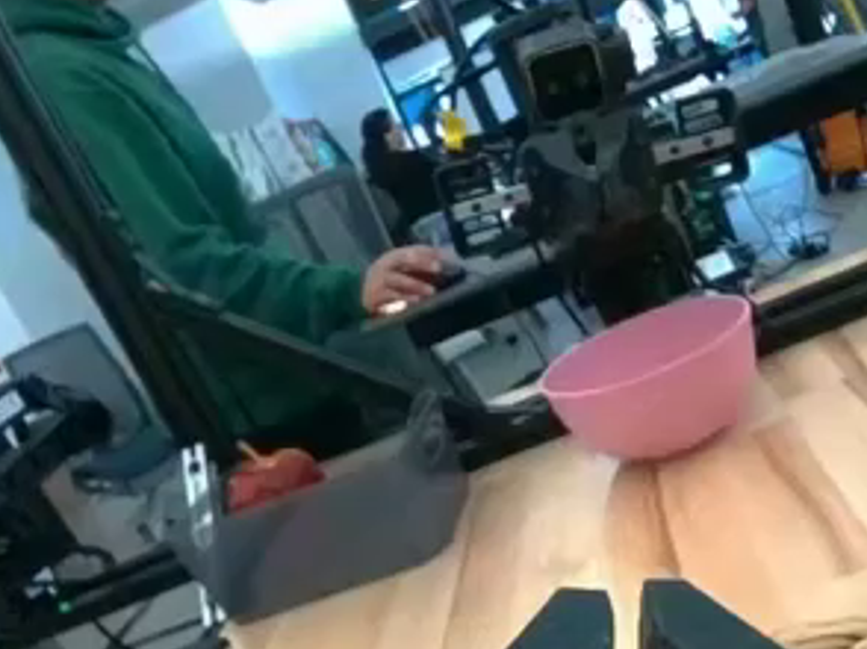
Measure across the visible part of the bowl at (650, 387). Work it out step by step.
True size ≈ 13.3 cm
Opposite edges: (567, 425), (753, 342)
Apparent size = √((753 - 567)² + (425 - 342)²) = 204 px
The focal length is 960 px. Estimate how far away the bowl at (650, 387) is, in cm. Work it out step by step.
Distance = focal length × true size / apparent size = 960 × 13.3 / 204 = 62.6 cm
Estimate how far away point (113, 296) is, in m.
0.74
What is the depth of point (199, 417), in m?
0.78
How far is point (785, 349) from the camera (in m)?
0.75
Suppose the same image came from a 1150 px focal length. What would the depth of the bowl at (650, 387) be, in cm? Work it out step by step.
Distance = focal length × true size / apparent size = 1150 × 13.3 / 204 = 75.0 cm
